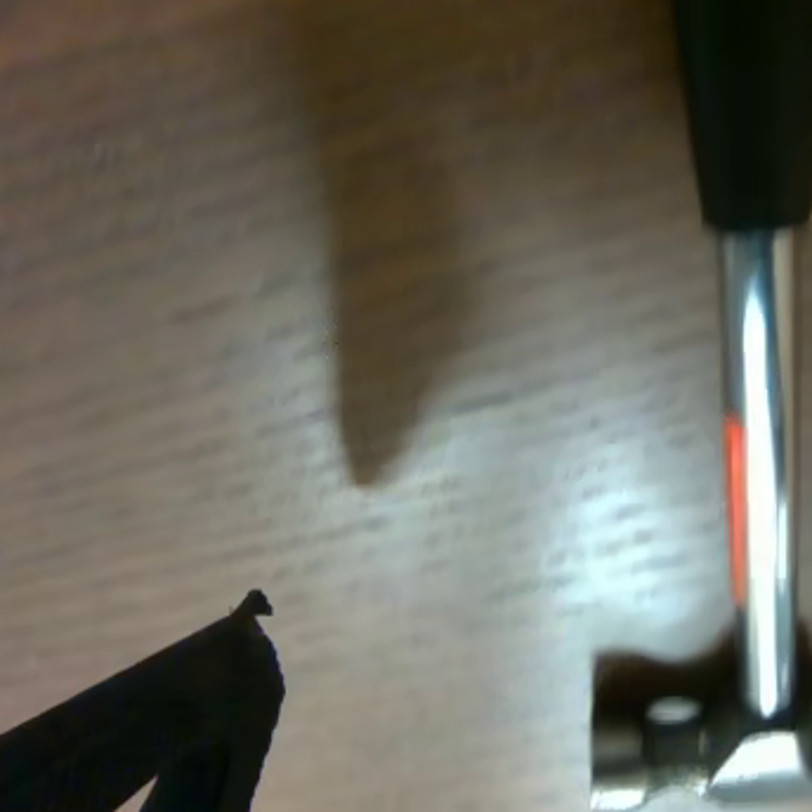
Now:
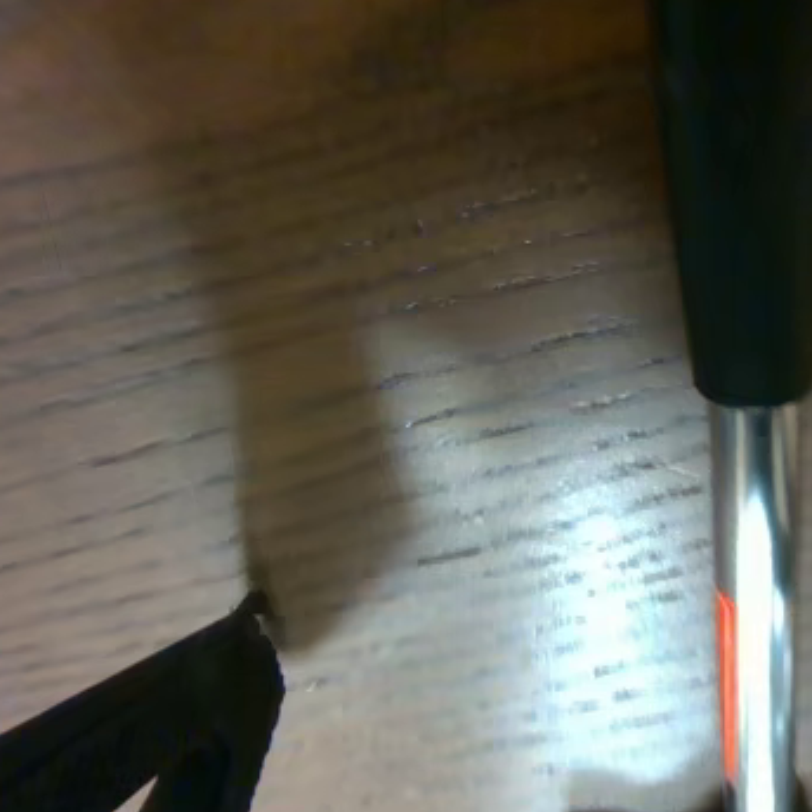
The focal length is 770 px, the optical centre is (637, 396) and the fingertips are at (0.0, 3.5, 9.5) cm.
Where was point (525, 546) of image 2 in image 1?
[553, 393]
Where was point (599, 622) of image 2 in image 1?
[620, 466]
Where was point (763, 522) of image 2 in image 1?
[765, 354]
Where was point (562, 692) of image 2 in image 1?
[588, 535]
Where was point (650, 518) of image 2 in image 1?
[667, 363]
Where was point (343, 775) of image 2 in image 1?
[395, 617]
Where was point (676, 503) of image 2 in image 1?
[690, 348]
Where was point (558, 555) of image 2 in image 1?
[583, 402]
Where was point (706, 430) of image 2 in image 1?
[713, 265]
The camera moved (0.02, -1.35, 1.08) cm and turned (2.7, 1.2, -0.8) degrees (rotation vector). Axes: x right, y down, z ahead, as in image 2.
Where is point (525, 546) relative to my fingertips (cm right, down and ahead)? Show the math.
Match in image 1: (553, 393)
Lens distortion: small
With the camera's turn undone = (553, 393) rotated by (-2.7, -1.2, 0.8) degrees = (536, 428)
Parallax in y = 428 − 546 = -118 px
Pixels from centre = 428 − 396 = 32 px
Depth = (focal length × move down − pixels from centre × move ahead) ÷ parallax = (770 × (-1.35) − 32 × 1.08) ÷ (-118) = (-1039.5 − 34.56) ÷ (-118) = -1074.06 ÷ (-118) = 9.1 cm
Right of the camera = (x − centre x) × depth ÷ focal length = (525 − 637) × 9.1 ÷ 770 = -1.3 cm
Down from the camera = (y − centre y) × depth ÷ focal length = (546 − 396) × 9.1 ÷ 770 = 1.8 cm
Offset = (right, down, depth) − fingertips = (-1.3, 1.8, 9.1) − (0.0, 3.5, 9.5) = (-1.3, -1.7, -0.4) cm
Would closing now pinch that exact spot? maybe
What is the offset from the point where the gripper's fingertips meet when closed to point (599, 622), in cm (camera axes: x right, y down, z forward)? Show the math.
Match in image 1: (620, 466)
Lens distortion: small
With the camera's turn undone = (620, 466) rotated by (-2.7, -1.2, 0.8) degrees = (602, 502)
Parallax in y = 502 − 622 = -120 px
Pixels from centre = 502 − 396 = 106 px
Depth = (focal length × move down − pixels from centre × move ahead) ÷ parallax = (770 × (-1.35) − 106 × 1.08) ÷ (-120) = (-1039.5 − 114.48) ÷ (-120) = -1153.98 ÷ (-120) = 9.6 cm
Right of the camera = (x − centre x) × depth ÷ focal length = (599 − 637) × 9.6 ÷ 770 = -0.5 cm
Down from the camera = (y − centre y) × depth ÷ focal length = (622 − 396) × 9.6 ÷ 770 = 2.8 cm
Offset = (right, down, depth) − fingertips = (-0.5, 2.8, 9.6) − (0.0, 3.5, 9.5) = (-0.5, -0.7, 0.1) cm
Would closing now pinch that exact spot? yes
